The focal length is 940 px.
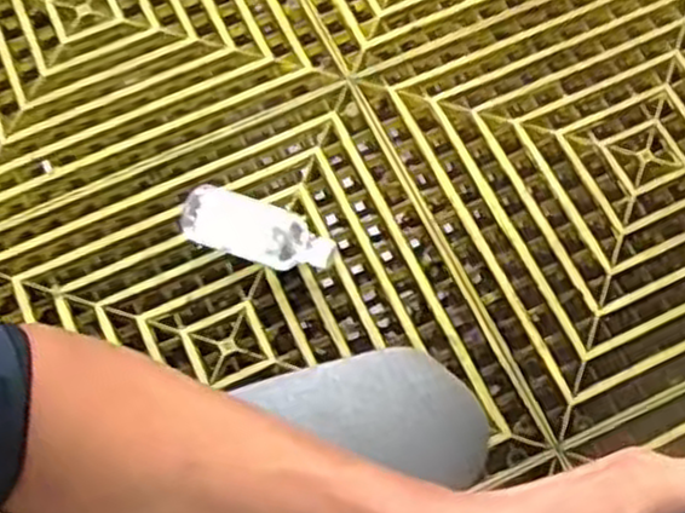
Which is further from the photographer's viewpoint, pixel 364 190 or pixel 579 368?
pixel 364 190

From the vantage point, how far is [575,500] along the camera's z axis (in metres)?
0.37

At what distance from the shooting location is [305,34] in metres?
1.13

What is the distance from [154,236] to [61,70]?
0.23 metres

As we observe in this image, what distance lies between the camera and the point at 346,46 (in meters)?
1.13

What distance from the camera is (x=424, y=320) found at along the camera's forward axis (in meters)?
0.97

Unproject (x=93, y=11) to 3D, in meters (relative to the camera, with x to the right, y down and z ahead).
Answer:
(-0.280, -0.277, 1.125)

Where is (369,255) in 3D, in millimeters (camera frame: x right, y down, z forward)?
(30, 0, 1012)

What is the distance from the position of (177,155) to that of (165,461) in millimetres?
683

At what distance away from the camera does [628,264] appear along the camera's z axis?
97.8 cm

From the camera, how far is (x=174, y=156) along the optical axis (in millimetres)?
1060

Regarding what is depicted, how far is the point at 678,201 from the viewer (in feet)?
3.29

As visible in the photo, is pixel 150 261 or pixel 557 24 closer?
pixel 150 261

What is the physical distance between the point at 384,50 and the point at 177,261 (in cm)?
34.9

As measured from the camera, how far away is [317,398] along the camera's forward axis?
606 mm

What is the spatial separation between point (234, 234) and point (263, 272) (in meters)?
0.05

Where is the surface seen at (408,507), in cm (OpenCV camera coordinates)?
(2.8, 10.7, 39.6)

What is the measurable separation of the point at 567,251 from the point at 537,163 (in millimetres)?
109

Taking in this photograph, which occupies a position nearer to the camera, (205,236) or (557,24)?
(205,236)

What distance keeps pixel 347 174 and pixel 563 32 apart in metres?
0.32

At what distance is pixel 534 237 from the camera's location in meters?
1.01
